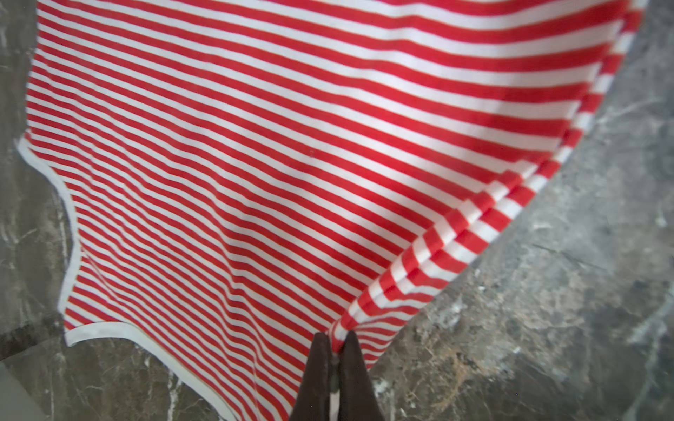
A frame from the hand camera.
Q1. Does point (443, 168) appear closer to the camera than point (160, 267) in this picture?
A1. yep

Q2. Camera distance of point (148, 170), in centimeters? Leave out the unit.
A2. 18.4

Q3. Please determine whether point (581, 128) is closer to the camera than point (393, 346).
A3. yep

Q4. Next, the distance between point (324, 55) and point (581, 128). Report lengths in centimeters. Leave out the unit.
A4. 11.5

